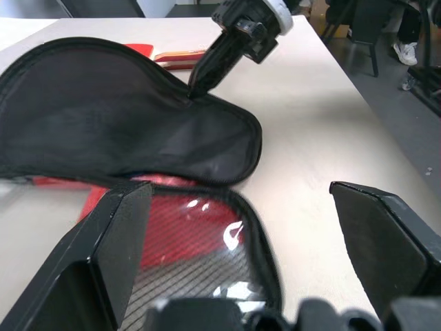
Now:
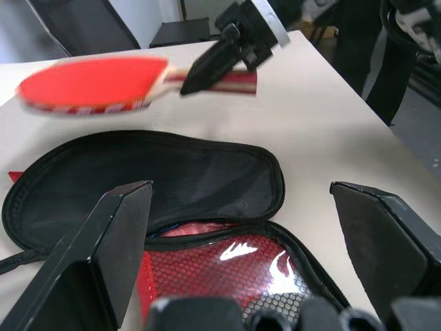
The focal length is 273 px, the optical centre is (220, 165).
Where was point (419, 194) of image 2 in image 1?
[420, 190]
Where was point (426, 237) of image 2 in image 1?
on the gripper
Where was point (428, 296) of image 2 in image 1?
on the gripper
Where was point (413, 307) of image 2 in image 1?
on the gripper
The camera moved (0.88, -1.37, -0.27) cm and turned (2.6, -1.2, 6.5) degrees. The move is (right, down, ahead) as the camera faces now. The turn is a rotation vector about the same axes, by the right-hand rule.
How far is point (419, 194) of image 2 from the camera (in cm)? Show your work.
Match in image 1: (420, 190)
Lens distortion: small
With the camera's turn undone = (420, 190) rotated by (-2.6, 1.2, -6.5) degrees = (432, 179)
Parallax in y = 179 - 194 = -15 px
Pixels from centre = 179 - 165 = 14 px
Depth = (focal length * move down - pixels from centre * move ahead) / parallax = (273 * (-1.37) - 14 * (-0.27)) / (-15) = (-374.01 - (-3.78)) / (-15) = -370.23 / (-15) = 24.7 cm
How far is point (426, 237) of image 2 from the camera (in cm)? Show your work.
Match in image 1: it moves with the camera, so can't triangulate
Depth by eye ≈ 6.2 cm
